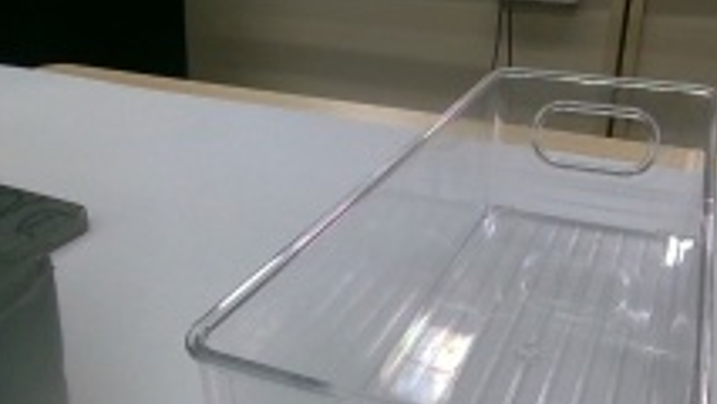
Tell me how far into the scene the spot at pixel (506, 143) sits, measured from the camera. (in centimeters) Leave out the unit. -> 36.4
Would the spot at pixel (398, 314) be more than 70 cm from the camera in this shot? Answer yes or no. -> No
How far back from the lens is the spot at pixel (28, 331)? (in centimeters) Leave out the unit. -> 7.7
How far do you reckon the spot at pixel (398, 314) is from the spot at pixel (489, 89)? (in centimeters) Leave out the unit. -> 12.5
